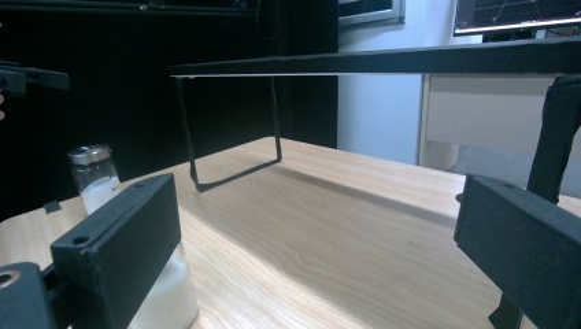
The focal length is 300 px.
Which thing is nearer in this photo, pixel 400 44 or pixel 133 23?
pixel 133 23

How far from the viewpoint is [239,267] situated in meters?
0.335

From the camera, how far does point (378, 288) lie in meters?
0.291

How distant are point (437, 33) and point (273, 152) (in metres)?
1.400

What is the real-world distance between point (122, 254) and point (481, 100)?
1646 millimetres

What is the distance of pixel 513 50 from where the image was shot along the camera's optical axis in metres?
0.161

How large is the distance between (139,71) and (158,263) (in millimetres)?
1430

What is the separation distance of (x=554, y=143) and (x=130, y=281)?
20.0 centimetres

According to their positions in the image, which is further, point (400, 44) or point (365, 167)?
point (400, 44)

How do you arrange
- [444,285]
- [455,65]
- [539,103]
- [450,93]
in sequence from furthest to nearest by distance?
[450,93] → [539,103] → [444,285] → [455,65]

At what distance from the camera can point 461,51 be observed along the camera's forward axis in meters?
0.182

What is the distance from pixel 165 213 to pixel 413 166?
0.581 m

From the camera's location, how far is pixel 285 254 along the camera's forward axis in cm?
35.3

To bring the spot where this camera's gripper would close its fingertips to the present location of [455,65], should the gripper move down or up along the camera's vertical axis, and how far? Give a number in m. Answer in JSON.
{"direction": "up", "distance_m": 0.069}

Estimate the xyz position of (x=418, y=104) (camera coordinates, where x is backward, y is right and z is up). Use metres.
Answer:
(-1.628, 0.704, 0.326)

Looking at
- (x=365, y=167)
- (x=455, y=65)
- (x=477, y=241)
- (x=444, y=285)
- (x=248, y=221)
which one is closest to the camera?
(x=477, y=241)

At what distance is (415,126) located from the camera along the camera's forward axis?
167.2 centimetres

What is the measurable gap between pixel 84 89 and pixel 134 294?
137.7cm

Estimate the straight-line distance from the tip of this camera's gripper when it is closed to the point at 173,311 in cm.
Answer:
21.4

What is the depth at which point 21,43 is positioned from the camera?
1.022 m

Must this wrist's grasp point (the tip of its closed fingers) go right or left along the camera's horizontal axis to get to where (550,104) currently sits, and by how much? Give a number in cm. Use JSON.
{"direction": "right", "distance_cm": 12.7}

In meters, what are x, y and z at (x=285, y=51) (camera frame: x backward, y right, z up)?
(-1.767, -0.026, 0.670)

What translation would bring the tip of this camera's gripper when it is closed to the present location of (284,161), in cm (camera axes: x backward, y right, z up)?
(-56.8, -2.2, 1.4)

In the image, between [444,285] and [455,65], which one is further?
[444,285]

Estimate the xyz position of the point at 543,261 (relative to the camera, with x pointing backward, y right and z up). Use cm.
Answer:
(-6.5, 5.6, -2.1)

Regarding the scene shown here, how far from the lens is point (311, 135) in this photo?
185.6 centimetres

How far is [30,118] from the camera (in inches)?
41.93
